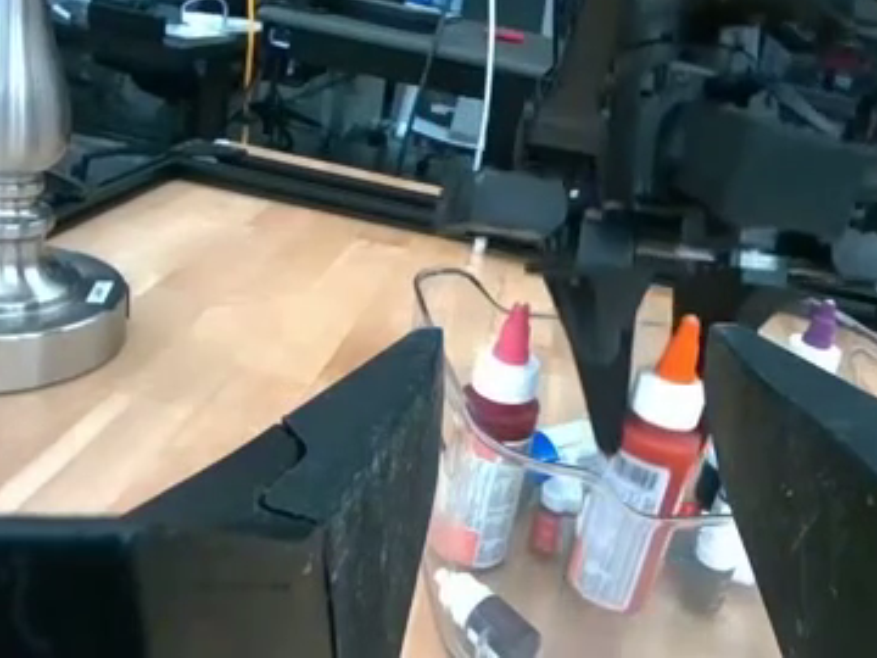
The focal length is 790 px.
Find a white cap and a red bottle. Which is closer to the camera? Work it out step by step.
White cap: pixel (668, 403), depth ≈ 28.5 cm
Red bottle: pixel (619, 549), depth ≈ 31.5 cm
Comparison: 28.5 < 31.5
Closer to the camera: white cap
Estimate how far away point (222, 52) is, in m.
2.21
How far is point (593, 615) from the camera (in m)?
0.33
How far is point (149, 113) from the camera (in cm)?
238.7
